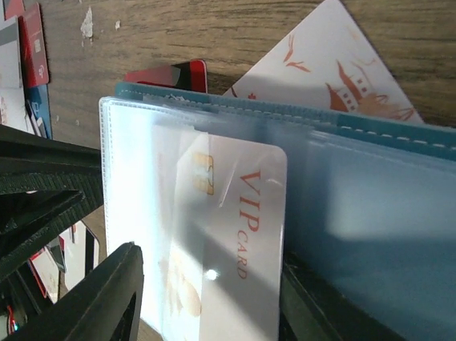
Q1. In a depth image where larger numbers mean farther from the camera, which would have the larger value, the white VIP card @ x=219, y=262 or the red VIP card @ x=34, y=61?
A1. the red VIP card

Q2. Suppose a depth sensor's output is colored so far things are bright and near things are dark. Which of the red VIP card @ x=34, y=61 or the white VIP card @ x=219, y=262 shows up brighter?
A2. the red VIP card

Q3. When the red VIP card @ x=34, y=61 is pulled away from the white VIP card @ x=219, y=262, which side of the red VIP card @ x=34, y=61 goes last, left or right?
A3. right

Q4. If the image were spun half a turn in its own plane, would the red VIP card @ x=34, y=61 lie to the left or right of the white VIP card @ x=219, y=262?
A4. right

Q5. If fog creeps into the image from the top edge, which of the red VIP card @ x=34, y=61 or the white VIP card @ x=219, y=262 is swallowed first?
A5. the red VIP card

